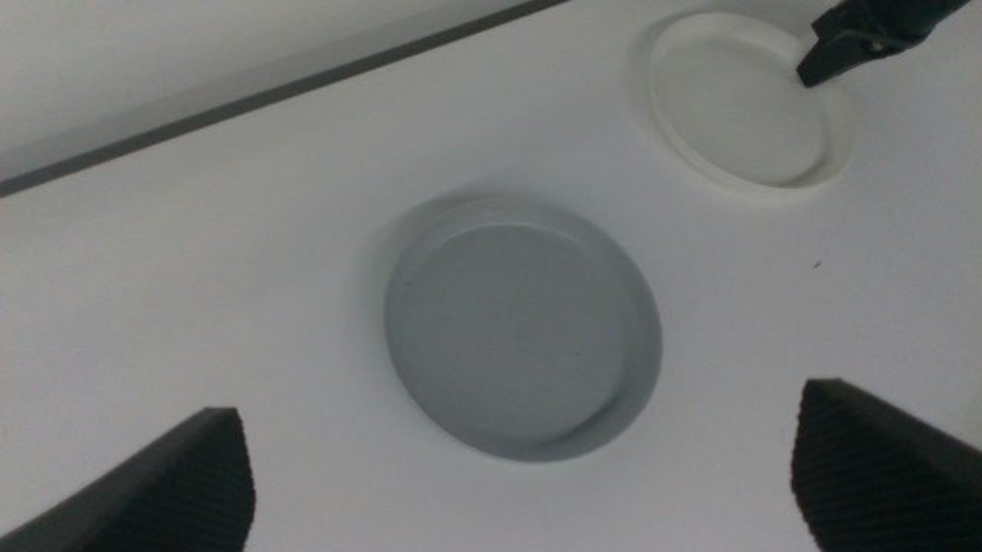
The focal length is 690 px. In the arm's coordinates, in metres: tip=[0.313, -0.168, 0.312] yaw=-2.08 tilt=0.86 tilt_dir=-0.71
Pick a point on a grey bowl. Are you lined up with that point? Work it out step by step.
Grey bowl: at (523, 328)
Where the gripper would land if lowered vertically: below the image
Gap right in the image ≈ 0.081 m
Gap up in the image ≈ 0.146 m
Image right, in the arm's axes = (cos(yaw), sin(yaw)) = (cos(-2.08), sin(-2.08)) = (-0.487, -0.873)
Image up, in the arm's axes = (-sin(yaw), cos(yaw)) = (0.873, -0.487)
Move = gap right * image right + gap up * image up = 0.081 * (-0.487, -0.873) + 0.146 * (0.873, -0.487) = (0.088, -0.142) m
Goal = tip + move = (0.313, -0.168) + (0.088, -0.142) = (0.401, -0.310) m
Length of the move = sqrt(0.088^2 + (-0.142)^2) = 0.167 m
Lined up (within 0.02 m)? 0.167 >= 0.02, so no
